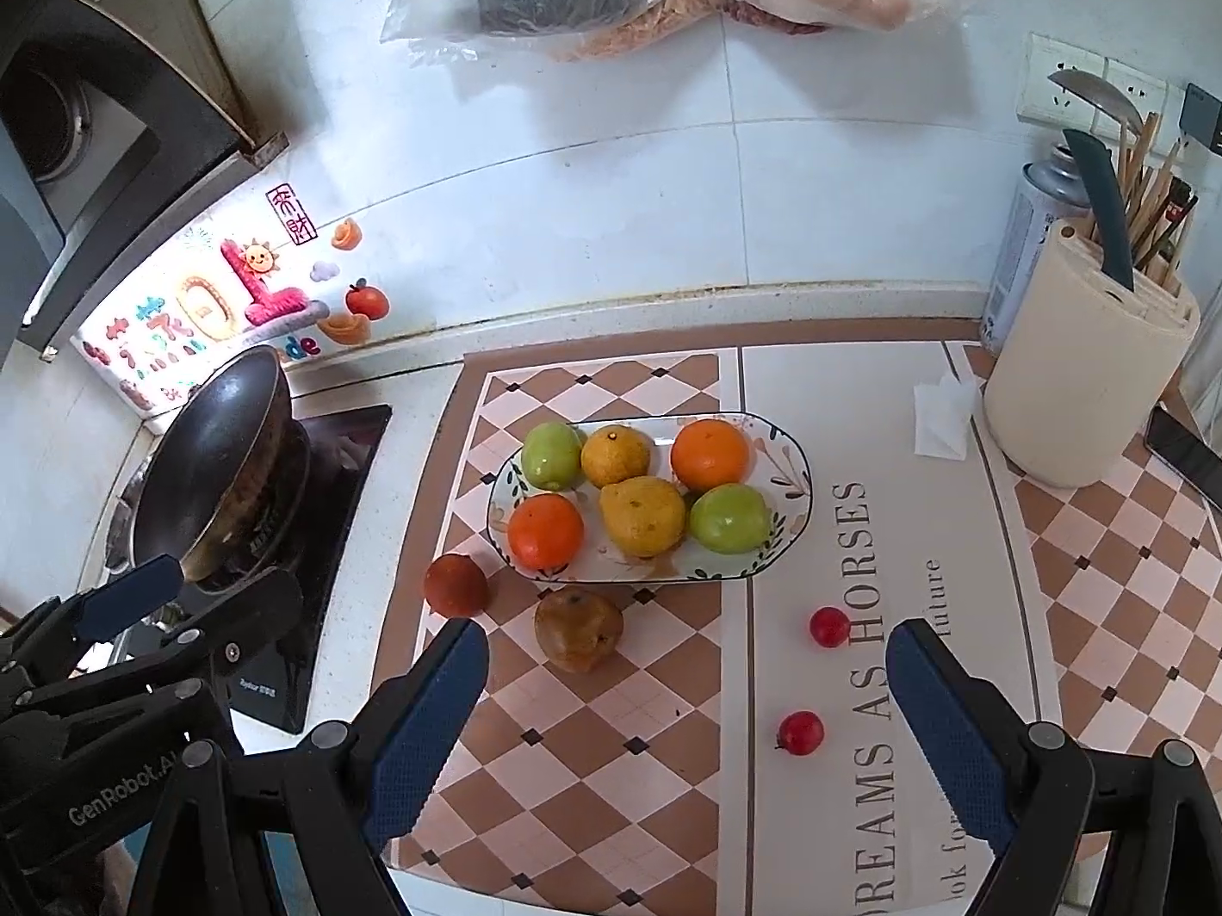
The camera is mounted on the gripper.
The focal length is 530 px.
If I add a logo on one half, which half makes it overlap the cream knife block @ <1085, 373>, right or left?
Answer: right
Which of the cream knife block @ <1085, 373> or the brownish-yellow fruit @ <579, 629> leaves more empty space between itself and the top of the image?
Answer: the brownish-yellow fruit
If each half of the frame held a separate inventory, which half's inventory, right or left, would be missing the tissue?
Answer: left
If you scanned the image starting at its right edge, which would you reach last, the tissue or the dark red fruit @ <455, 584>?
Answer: the dark red fruit
